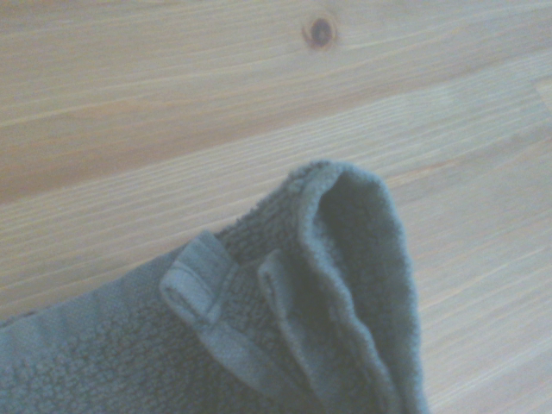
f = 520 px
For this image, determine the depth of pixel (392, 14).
9.4 in.
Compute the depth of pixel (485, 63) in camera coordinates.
9.6 in.
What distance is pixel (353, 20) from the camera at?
9.1 in.
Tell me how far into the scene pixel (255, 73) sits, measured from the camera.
8.2 in.
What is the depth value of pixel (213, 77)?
8.0 in.
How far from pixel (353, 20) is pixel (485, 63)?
2.6 in.
